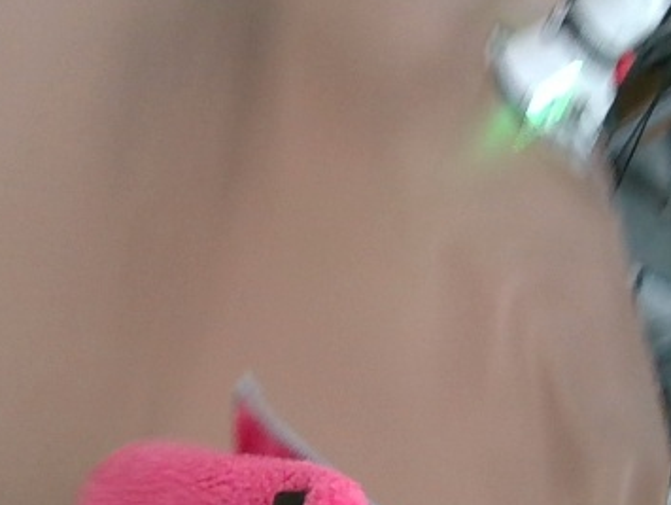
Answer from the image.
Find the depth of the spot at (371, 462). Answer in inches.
Somewhere near 25.3 inches.
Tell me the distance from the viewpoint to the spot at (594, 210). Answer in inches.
Approximately 45.7 inches.
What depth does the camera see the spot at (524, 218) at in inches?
I'd estimate 39.8 inches.
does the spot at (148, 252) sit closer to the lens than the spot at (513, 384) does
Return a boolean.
true
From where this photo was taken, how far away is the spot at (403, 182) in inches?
It's 34.7 inches away.
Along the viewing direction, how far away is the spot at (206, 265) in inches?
About 25.3 inches.
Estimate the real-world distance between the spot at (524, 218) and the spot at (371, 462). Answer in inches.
roughly 19.4 inches
